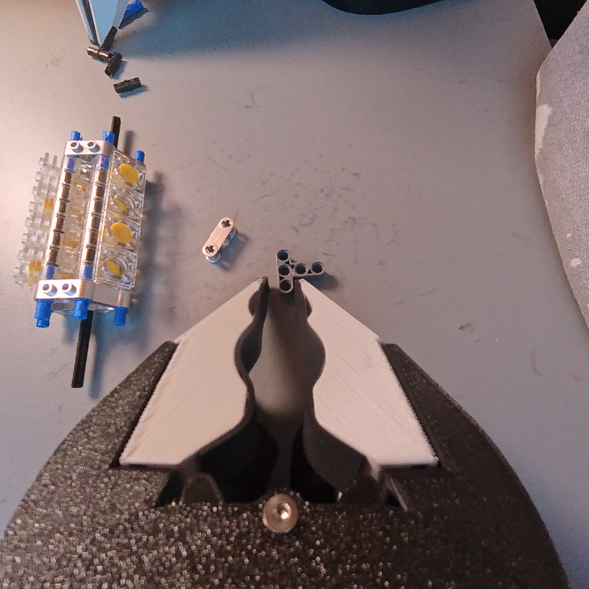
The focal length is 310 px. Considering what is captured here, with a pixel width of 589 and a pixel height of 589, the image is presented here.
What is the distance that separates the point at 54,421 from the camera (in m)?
0.133

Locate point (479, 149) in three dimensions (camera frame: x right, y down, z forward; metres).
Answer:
(0.105, -0.081, 0.186)

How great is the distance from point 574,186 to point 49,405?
26.8cm

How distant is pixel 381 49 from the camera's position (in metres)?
0.212

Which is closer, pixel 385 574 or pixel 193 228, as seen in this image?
pixel 385 574

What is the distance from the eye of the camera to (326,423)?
7.0 centimetres

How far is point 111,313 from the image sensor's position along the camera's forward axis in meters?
0.150

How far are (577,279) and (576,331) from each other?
0.025 m

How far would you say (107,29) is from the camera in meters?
0.200

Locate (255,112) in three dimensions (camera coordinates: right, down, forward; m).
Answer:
(-0.024, -0.108, 0.194)

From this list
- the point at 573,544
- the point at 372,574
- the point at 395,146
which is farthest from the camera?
the point at 395,146

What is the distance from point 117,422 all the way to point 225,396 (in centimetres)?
2.5

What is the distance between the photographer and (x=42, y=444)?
0.129 metres

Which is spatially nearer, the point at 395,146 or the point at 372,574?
the point at 372,574

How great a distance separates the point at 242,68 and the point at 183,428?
0.725 feet

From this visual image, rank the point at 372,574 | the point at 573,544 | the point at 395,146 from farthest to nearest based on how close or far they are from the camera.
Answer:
the point at 395,146 > the point at 573,544 > the point at 372,574

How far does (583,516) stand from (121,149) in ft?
0.938

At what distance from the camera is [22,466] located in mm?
126

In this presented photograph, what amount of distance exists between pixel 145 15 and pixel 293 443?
28.7 centimetres

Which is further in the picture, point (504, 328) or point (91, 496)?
point (504, 328)

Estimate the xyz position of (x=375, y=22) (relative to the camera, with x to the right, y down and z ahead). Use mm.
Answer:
(53, -178, 220)

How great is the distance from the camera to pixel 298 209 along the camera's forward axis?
0.564 feet

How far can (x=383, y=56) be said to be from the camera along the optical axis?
0.689 feet
